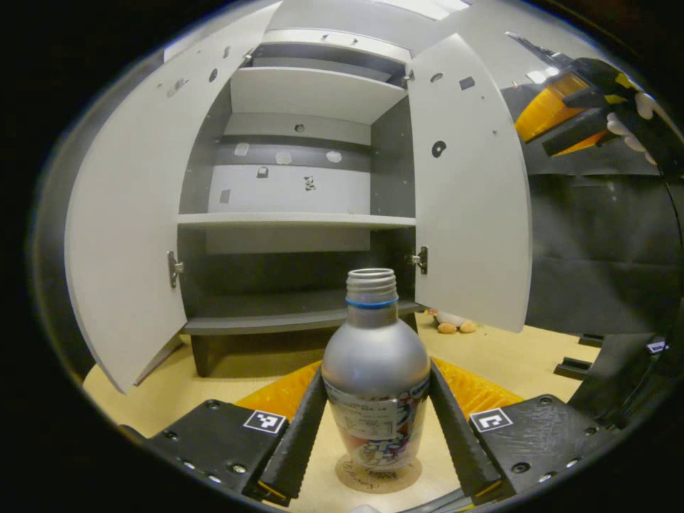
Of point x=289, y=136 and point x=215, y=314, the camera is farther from point x=289, y=136.
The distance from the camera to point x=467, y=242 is 31 centimetres.
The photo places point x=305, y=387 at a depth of 11 centimetres.
